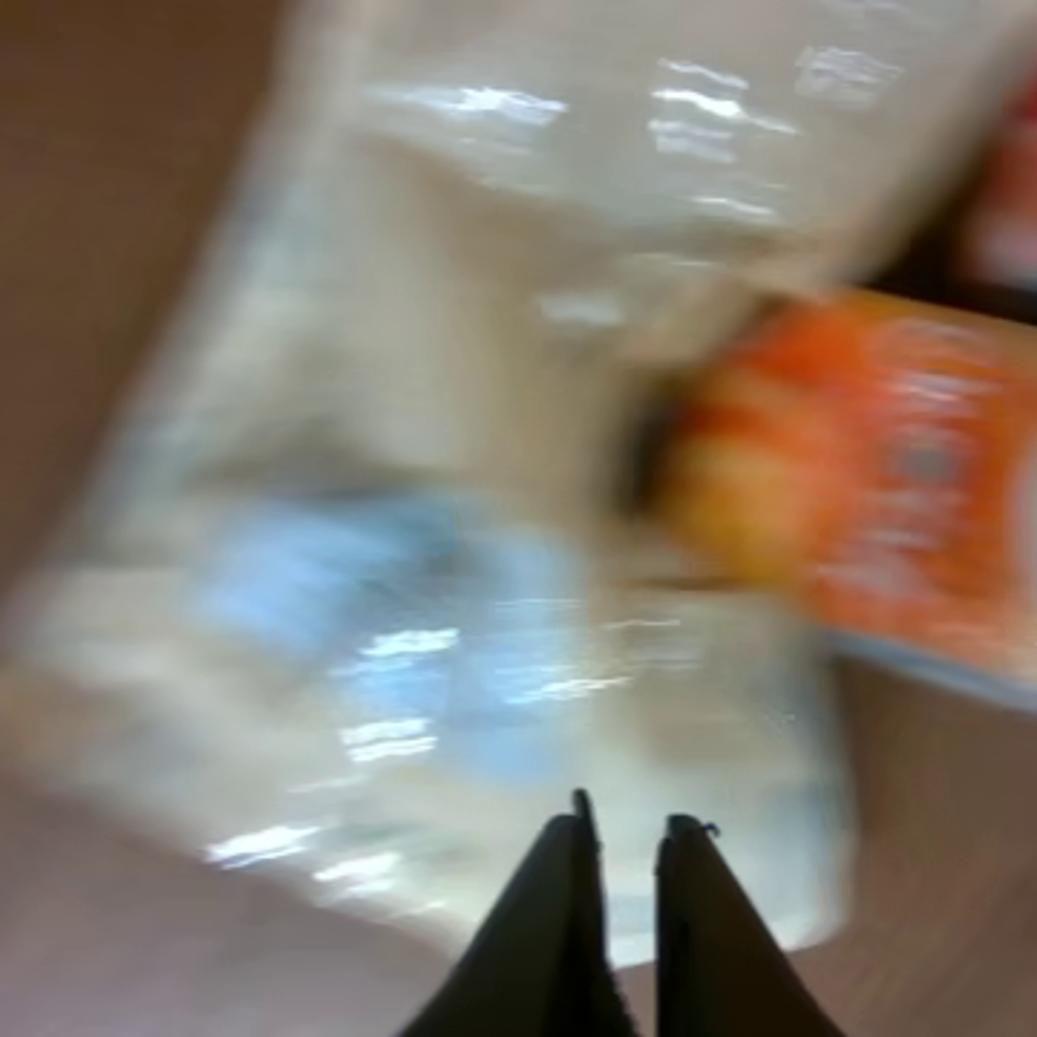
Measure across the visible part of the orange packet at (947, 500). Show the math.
Real size ≈ 5.2 cm
Endpoints: (908, 668), (991, 318)
Apparent size = √((991 − 908)² + (668 − 318)²) = 360 px
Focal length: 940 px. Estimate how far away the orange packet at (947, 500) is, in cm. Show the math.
Depth = focal length × real size / apparent size = 940 × 5.2 / 360 = 13.6 cm
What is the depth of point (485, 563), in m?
0.157
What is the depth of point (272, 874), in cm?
16.8
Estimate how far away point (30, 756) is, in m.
0.178
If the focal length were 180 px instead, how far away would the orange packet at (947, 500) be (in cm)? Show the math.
Depth = focal length × real size / apparent size = 180 × 5.2 / 360 = 2.6 cm
